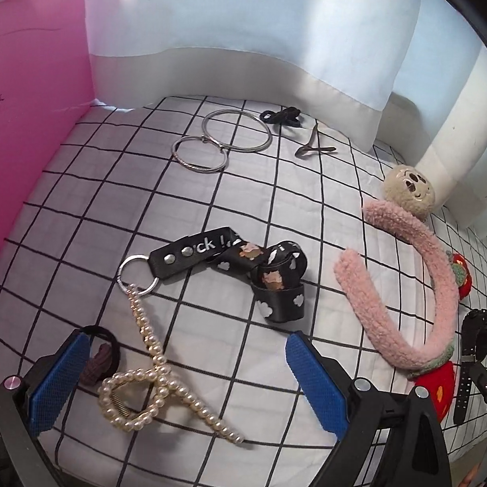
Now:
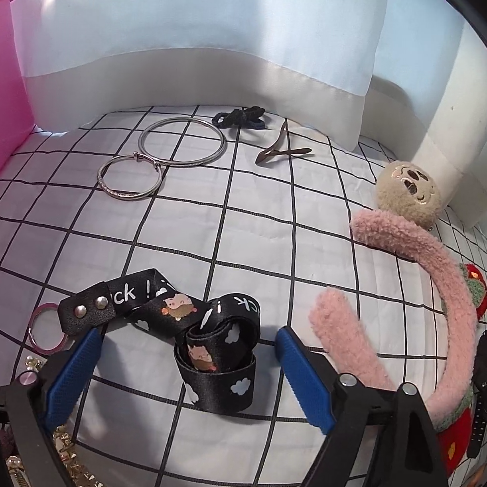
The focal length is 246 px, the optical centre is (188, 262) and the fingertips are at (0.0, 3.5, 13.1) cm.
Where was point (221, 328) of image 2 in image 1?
[286, 259]
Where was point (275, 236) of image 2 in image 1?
[309, 211]
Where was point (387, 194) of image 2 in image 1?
[391, 190]
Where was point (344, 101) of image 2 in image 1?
[366, 113]
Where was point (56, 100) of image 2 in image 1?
[127, 80]
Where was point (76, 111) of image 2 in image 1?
[142, 92]
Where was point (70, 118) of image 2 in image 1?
[137, 98]
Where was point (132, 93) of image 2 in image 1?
[189, 82]
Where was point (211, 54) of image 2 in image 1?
[261, 59]
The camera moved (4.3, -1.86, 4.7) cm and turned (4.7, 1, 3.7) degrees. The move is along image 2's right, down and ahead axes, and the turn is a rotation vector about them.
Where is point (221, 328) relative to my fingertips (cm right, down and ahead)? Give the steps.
Match in image 1: (286, 259)
Lens distortion: too large to triangulate
Estimated depth ≈ 8.7 cm
Right of the camera = (x - centre x) × depth / focal length = (221 - 188) × 8.7 / 246 = 1.2 cm
Down from the camera = (y - centre y) × depth / focal length = (328 - 262) × 8.7 / 246 = 2.3 cm
Offset = (right, down, depth) - fingertips = (1.2, 2.3, 8.7) - (0.0, 3.5, 13.1) = (1.2, -1.2, -4.4) cm
Would closing now pinch that exact spot? no
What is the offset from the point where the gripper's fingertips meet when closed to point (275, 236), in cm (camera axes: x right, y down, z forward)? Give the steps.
Match in image 1: (309, 211)
Lens distortion: too large to triangulate
Estimated depth ≈ 14.4 cm
Right of the camera ≈ 5.3 cm
Down from the camera ≈ -1.6 cm
Offset = (right, down, depth) - fingertips = (5.3, -1.6, 14.4) - (0.0, 3.5, 13.1) = (5.3, -5.1, 1.3) cm
Would closing now pinch that exact spot? no
